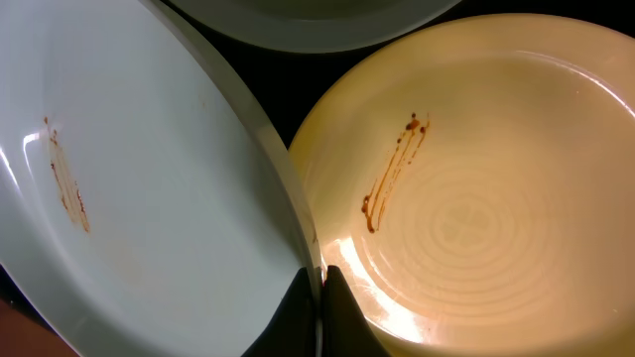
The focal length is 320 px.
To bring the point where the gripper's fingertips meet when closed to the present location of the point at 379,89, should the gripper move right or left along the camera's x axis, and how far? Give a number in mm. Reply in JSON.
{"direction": "right", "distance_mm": 27}

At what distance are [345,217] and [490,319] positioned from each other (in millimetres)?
90

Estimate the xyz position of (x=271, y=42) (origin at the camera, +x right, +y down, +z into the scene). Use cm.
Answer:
(-1.7, -5.5, 13.0)

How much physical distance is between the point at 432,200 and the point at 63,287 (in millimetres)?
182

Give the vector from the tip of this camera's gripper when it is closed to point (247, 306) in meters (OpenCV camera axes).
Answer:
(-0.027, 0.018, 0.037)

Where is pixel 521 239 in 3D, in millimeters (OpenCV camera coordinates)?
(96, 29, 148)

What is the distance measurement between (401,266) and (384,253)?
0.011 meters

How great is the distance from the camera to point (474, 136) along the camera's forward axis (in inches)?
5.46

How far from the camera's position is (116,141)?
124 mm

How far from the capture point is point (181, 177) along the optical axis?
4.76 inches

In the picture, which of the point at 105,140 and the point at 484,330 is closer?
the point at 105,140

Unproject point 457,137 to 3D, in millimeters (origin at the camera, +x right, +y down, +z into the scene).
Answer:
(62, -17, 140)

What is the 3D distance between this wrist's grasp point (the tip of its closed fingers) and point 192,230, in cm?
6.0

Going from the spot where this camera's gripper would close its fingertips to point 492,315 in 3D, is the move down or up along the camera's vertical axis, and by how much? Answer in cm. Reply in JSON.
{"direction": "down", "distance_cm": 3.5}

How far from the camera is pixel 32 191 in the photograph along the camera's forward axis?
14.8 centimetres

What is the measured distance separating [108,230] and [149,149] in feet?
0.170

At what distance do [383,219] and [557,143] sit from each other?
80mm

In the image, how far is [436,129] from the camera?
140 millimetres

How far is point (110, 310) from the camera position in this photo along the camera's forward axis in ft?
0.512

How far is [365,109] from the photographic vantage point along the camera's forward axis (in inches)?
5.41

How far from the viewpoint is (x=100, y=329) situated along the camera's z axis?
15.5 centimetres

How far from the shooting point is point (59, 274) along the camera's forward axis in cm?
15.5

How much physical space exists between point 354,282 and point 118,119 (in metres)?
0.130
